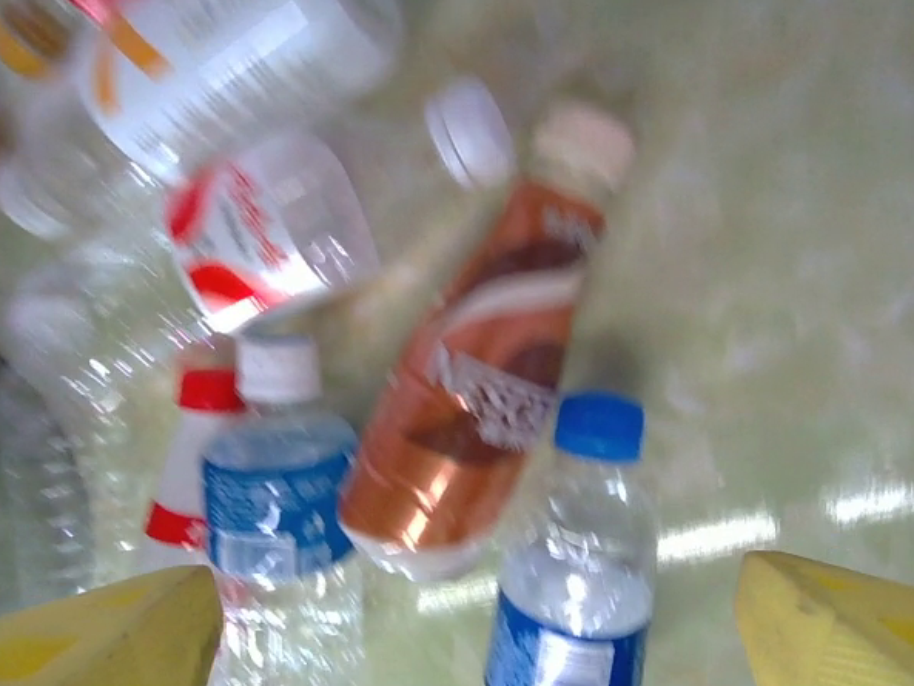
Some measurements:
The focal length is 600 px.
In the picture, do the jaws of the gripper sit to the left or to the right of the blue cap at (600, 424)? left
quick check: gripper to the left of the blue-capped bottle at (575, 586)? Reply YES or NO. YES.
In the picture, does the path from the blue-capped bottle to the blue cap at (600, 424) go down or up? up
